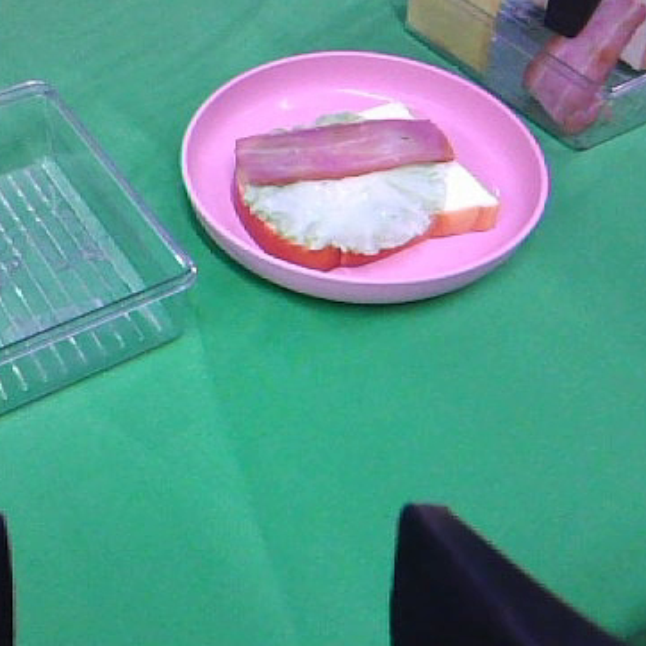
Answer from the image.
Measured from the camera, the bacon strip at column 338, row 150 is 52 cm away.
Based on the photo, the length of the bacon strip at column 338, row 150 is estimated at 13 cm.
Seen from the camera, the plate at column 282, row 93 lies at a depth of 57 cm.
